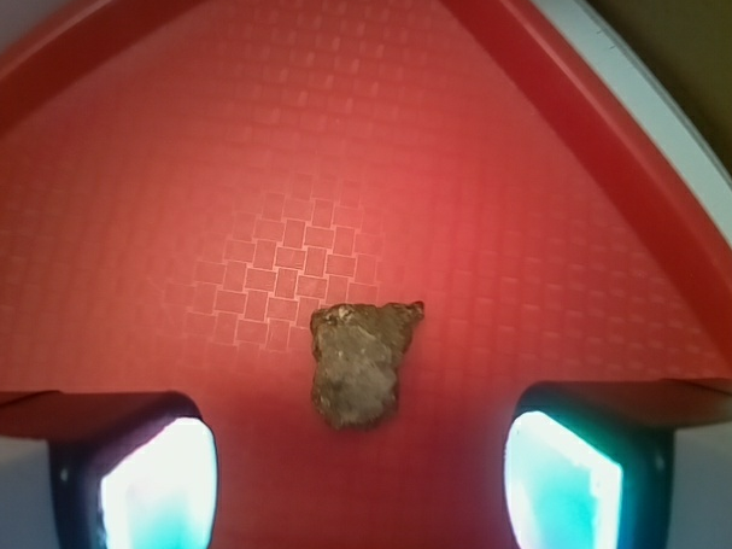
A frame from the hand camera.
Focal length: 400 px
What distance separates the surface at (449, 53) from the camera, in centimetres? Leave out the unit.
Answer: 15.5
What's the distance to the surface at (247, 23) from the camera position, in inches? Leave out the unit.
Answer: 5.7
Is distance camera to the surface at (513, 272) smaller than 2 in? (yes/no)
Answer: no
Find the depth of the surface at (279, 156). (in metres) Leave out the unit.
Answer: 0.140
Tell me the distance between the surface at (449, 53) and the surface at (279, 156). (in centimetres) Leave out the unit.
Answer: 7.9
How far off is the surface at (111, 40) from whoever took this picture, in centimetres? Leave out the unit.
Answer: 13.3
